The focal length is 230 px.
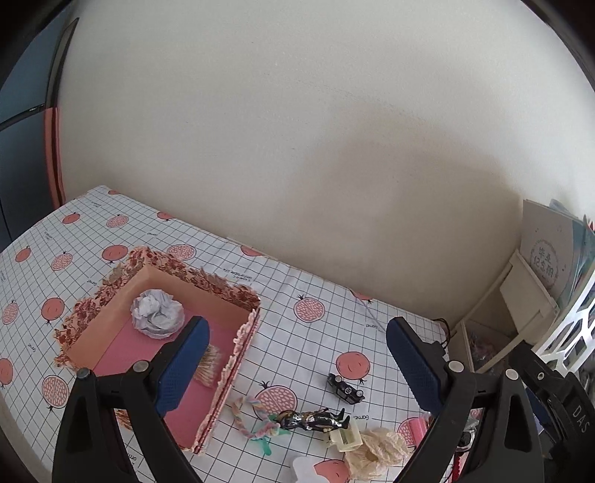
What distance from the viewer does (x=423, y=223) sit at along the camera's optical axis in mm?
466

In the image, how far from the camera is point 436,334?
1.606ft

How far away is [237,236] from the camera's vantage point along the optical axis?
24.99 inches

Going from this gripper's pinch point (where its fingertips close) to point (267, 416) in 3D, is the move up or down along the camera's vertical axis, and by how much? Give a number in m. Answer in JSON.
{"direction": "down", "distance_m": 0.197}

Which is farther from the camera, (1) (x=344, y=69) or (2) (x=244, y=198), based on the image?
(2) (x=244, y=198)

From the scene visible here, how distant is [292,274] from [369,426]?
1.209 ft

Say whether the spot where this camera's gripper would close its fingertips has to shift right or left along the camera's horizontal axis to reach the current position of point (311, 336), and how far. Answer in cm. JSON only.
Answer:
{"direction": "right", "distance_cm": 2.8}

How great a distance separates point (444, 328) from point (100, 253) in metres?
0.913

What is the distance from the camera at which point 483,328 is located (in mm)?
525

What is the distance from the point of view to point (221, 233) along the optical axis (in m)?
0.647

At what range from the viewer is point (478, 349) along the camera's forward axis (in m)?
0.475

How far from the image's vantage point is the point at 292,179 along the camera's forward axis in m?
0.506

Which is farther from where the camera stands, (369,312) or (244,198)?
(244,198)

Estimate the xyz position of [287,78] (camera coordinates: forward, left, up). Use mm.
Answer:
(379, 19, 376)

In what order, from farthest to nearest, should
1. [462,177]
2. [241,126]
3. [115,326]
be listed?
1. [241,126]
2. [462,177]
3. [115,326]

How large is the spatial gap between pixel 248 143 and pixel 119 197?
1.650 feet

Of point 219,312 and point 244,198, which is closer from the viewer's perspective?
point 219,312

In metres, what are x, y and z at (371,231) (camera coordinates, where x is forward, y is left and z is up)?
(0.517, -0.177, 0.057)

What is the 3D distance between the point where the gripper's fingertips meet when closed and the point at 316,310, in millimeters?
348

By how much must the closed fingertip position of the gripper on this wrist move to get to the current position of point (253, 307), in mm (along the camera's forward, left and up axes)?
(196, 63, -42)

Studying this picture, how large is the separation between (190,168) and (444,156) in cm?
63.7

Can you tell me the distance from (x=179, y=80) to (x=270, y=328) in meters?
0.667

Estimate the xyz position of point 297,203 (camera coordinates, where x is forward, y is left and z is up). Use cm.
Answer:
(53.4, -0.3, 12.4)

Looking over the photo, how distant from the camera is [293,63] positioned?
0.356 meters

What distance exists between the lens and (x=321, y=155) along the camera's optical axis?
0.458 m

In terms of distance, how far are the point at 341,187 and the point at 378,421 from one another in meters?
0.475

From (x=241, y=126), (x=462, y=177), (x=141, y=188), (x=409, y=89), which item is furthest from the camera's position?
(x=141, y=188)
